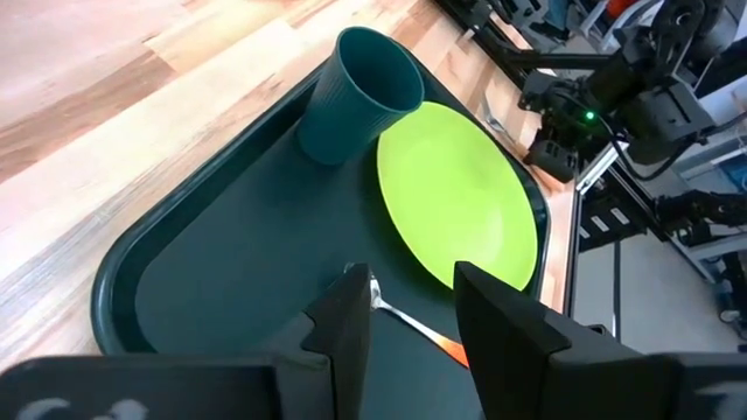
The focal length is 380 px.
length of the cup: 119 millimeters.
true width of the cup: 70 millimeters.
